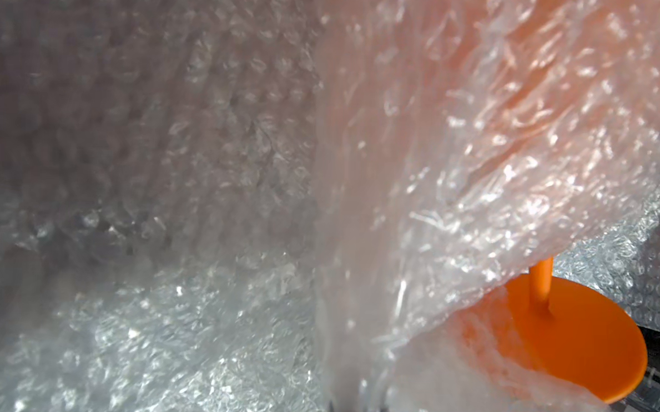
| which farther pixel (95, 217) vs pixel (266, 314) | pixel (266, 314) |
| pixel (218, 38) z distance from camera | 121 millimetres |
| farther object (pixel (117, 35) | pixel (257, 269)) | pixel (257, 269) |
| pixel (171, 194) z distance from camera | 123 millimetres |
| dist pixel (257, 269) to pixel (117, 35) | 87 millimetres |
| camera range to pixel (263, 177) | 142 millimetres |
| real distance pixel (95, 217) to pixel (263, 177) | 54 millimetres |
